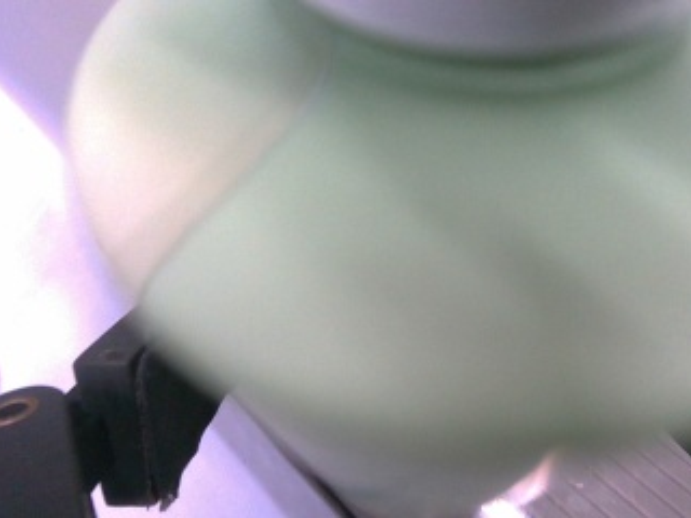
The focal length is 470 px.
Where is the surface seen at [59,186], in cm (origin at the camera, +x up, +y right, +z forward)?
(4.3, -17.0, 29.4)

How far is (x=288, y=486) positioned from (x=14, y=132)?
0.954 feet

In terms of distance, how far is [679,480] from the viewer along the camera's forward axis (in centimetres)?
18.0

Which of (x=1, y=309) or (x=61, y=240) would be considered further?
(x=61, y=240)

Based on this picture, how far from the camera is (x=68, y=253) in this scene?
26.7 centimetres

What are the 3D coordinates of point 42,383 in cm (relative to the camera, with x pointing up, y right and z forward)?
(-5.9, -14.3, 23.3)

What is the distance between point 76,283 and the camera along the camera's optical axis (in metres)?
0.257

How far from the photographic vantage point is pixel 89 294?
0.252 m

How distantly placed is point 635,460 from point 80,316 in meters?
0.266

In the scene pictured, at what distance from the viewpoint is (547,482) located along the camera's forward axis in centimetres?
18.4

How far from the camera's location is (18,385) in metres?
0.229

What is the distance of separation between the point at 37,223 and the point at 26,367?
0.293 feet

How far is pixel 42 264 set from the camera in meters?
0.265

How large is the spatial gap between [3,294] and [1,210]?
0.198 feet

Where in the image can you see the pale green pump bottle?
[489, 247]

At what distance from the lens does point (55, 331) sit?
0.798ft
